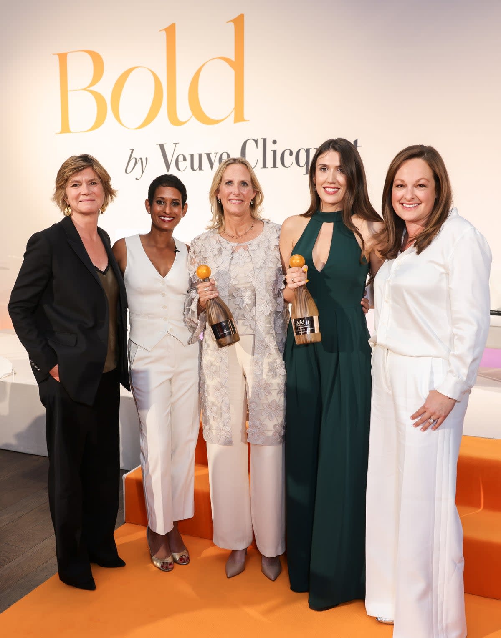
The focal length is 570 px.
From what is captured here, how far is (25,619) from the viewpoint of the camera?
2.32 meters

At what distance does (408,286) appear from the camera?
6.47ft

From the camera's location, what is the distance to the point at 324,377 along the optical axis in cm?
232

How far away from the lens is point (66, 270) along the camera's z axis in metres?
2.31

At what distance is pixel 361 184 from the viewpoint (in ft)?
7.46

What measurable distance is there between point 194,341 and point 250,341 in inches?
11.6

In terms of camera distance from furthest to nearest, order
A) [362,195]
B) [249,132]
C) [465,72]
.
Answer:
[249,132]
[465,72]
[362,195]

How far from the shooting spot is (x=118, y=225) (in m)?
4.48

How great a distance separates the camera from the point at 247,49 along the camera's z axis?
3.92m

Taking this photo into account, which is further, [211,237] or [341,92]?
[341,92]

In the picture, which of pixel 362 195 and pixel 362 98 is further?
pixel 362 98

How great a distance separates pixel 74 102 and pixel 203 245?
2.73 metres

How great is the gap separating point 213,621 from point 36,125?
4.04 m

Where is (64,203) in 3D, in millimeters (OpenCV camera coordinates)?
(-805, -502, 2455)

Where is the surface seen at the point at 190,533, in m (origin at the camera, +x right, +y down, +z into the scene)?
(-0.32, 1.15, 3.03)

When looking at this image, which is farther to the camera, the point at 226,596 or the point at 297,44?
the point at 297,44

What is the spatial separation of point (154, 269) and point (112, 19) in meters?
2.78

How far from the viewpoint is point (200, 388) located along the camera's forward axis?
2.62 m

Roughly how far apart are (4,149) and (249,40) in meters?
2.35

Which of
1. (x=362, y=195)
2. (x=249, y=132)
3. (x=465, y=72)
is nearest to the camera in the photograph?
(x=362, y=195)

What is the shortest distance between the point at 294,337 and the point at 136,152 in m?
2.75

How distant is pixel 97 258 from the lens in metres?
2.44

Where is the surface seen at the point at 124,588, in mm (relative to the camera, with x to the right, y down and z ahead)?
(-564, 1209, 2543)
